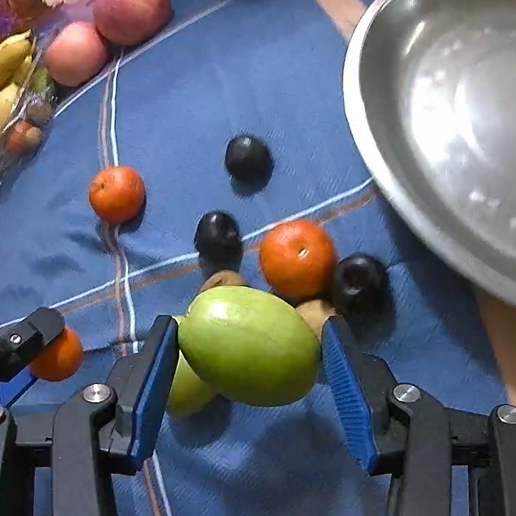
Should the small orange at column 296, row 253 go down or up in the frame in order to reach the green fruit at column 243, row 338?
a: up
b: down
b
The small orange at column 296, row 253 doesn't move, so does the green fruit at column 243, row 338 have to travel farther from the camera or closer to the camera to get to it?
a: closer
b: farther
b
Is the green fruit at column 243, row 338 less wide than 3 cm?
a: Yes
b: No
b
Can you confirm whether the small orange at column 296, row 253 is narrower than 8 cm?
a: Yes
b: No
a
